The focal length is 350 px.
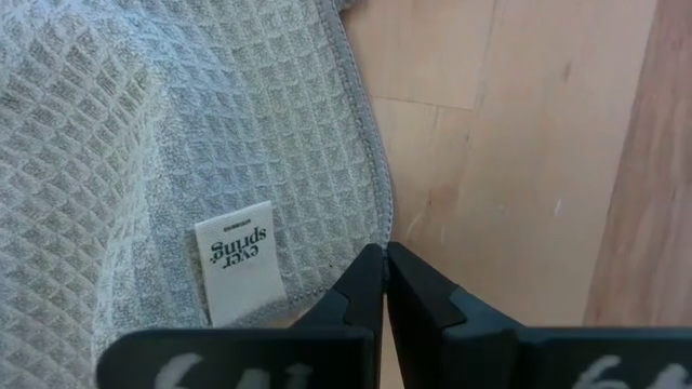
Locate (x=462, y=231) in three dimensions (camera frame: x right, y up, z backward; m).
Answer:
(0.035, -0.010, -0.108)

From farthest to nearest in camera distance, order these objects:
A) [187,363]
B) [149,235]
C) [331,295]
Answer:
[149,235], [331,295], [187,363]

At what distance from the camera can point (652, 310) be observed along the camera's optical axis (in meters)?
0.10

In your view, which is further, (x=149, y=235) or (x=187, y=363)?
(x=149, y=235)

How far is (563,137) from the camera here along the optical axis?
0.336 ft

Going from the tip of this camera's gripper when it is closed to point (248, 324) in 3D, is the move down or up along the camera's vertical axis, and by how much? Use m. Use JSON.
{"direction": "down", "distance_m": 0.021}

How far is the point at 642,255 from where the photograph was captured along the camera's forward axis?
100 millimetres

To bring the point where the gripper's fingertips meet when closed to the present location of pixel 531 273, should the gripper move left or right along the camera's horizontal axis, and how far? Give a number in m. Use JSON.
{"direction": "right", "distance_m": 0.045}

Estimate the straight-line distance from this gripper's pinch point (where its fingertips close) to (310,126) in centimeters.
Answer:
4.8

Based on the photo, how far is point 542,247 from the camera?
0.10 metres

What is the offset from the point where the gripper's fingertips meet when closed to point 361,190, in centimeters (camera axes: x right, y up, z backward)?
(-0.6, 2.1, -0.3)

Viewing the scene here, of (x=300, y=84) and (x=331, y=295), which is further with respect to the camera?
(x=300, y=84)

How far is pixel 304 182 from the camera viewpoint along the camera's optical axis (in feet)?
0.38

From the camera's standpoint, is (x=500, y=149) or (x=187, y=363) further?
(x=500, y=149)

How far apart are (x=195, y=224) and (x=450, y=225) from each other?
77 mm

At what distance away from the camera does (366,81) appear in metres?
0.11

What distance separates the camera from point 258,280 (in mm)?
111

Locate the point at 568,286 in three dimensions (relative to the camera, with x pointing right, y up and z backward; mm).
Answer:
(65, -27, -104)

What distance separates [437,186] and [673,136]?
0.07 meters

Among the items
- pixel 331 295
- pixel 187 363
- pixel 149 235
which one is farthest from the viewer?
pixel 149 235

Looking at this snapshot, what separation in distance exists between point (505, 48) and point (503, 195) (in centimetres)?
4.4

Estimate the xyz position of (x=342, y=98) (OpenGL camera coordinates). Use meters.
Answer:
(-0.002, 0.032, -0.112)

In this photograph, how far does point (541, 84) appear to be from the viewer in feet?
0.34

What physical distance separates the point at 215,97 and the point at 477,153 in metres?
0.08

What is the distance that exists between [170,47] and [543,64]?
11.2 cm

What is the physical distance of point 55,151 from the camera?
11.4 centimetres
